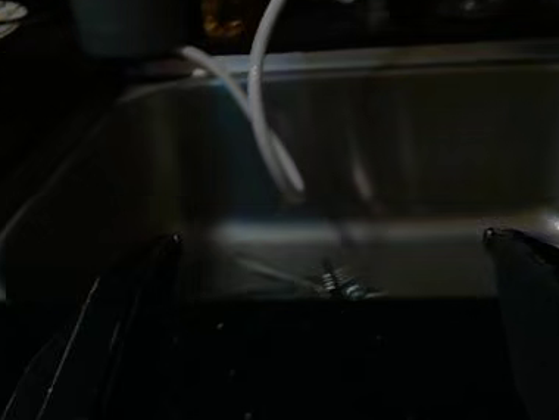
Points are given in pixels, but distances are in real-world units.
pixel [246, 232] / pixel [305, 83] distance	0.17 m
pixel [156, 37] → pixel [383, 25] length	0.23 m
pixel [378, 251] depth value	0.63 m
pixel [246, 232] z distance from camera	0.65 m
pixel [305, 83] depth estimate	0.59 m
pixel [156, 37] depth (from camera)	0.59 m
